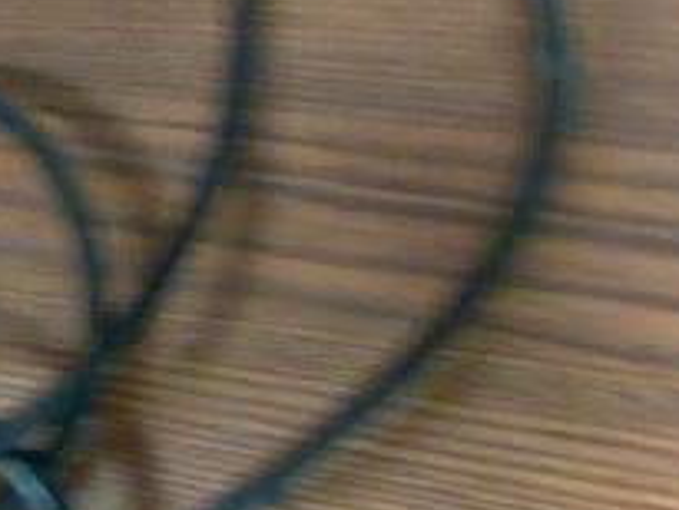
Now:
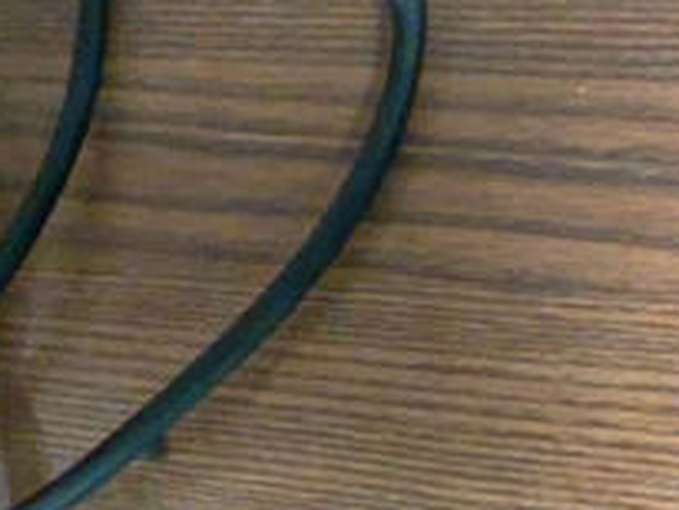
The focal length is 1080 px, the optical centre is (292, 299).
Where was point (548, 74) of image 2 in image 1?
out of view
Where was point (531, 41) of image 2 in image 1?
[676, 119]
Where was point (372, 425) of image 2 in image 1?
[499, 487]
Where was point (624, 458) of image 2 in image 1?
out of view
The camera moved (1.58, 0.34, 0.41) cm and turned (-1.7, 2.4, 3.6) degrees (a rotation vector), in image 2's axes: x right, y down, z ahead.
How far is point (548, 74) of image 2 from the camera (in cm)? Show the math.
Match in image 1: out of view, so can't triangulate
Depth by eye ~ 18.3 cm
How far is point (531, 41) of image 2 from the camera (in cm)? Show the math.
Match in image 1: (676, 119)
Lens distortion: small
Corrected for the turn = (676, 119) rotated by (1.7, -2.4, -3.6) degrees = (615, 66)
Shift in x = 615 - 531 = 84 px
Pixels from centre = 615 - 292 = 323 px
Depth = (focal length * move right - pixels from centre * move ahead) / shift = (1080 * 1.58 - 323 * 0.41) / 84 = (1706.4 - 132.43) / 84 = 1573.97 / 84 = 18.7 cm
